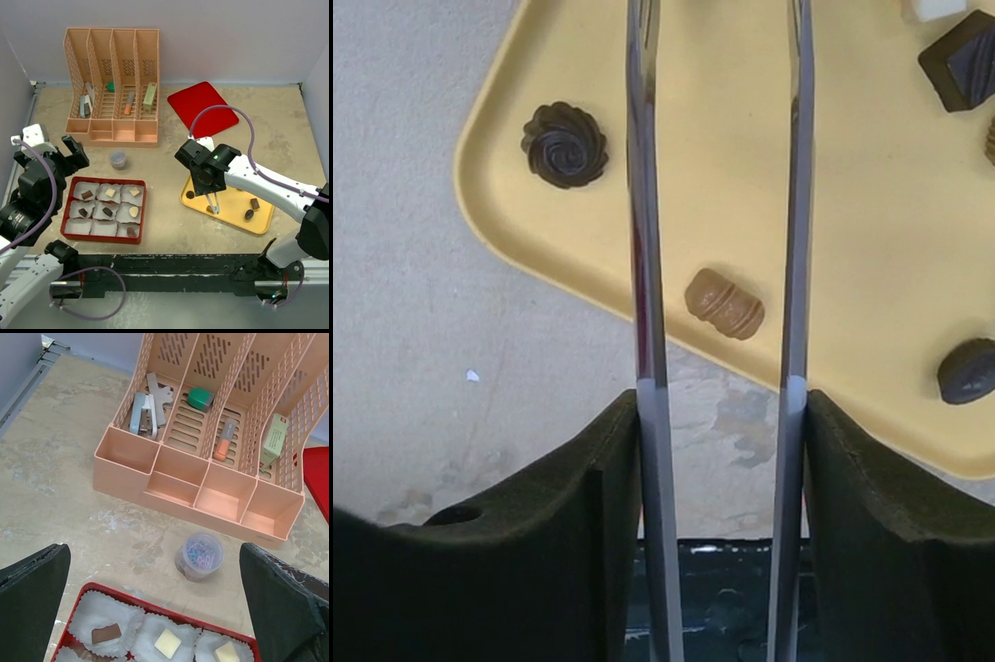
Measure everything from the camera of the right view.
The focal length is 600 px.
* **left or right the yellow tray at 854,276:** right
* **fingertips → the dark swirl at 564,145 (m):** 0.109
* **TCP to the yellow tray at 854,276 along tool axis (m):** 0.103
